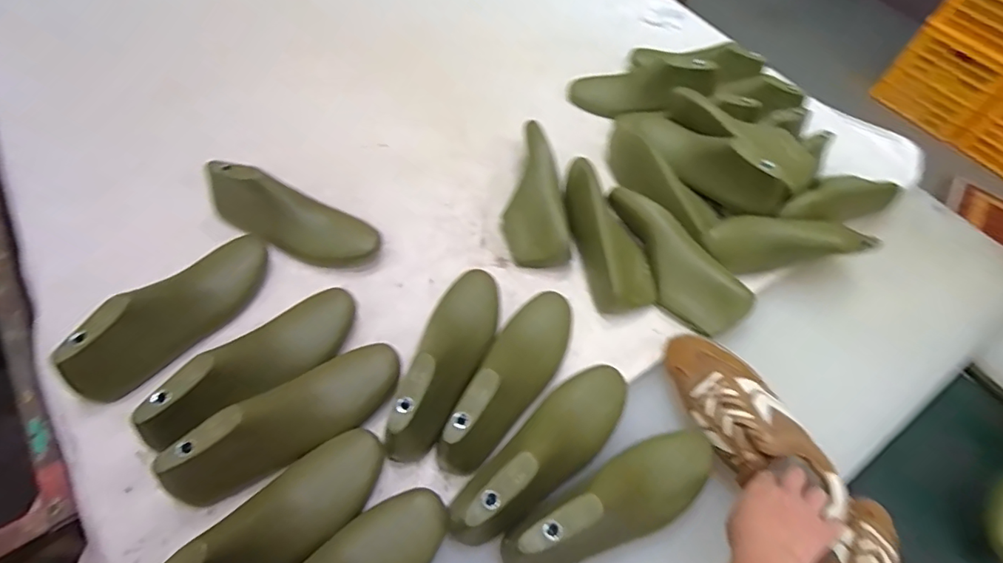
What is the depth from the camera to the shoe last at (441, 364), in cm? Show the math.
Edges: (489, 274), (396, 461)
Physical size parallel to the image plane ≈ 24.4 cm
Size in the image = √((489 − 396)² + (461 − 274)²) = 209 px
Focal length ≈ 510 px
Depth = focal length × physical size ÷ size in the image = 510 × 24.4 ÷ 209 = 59.5 cm
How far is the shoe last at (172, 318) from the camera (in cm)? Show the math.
Edges: (66, 382), (263, 242)
Physical size parallel to the image plane ≈ 27.9 cm
Size in the image = √((263 − 66)² + (382 − 242)²) = 242 px
Depth = focal length × physical size ÷ size in the image = 510 × 27.9 ÷ 242 = 58.8 cm
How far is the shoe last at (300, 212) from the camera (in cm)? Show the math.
Edges: (205, 169), (375, 253)
Physical size parallel to the image plane ≈ 25.8 cm
Size in the image = √((375 − 205)² + (253 − 169)²) = 190 px
Depth = focal length × physical size ÷ size in the image = 510 × 25.8 ÷ 190 = 69.3 cm
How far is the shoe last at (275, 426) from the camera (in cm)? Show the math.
Edges: (163, 486), (399, 359)
Physical size parallel to the image plane ≈ 27.9 cm
Size in the image = √((399 − 163)² + (486 − 359)²) = 268 px
Depth = focal length × physical size ÷ size in the image = 510 × 27.9 ÷ 268 = 53.1 cm
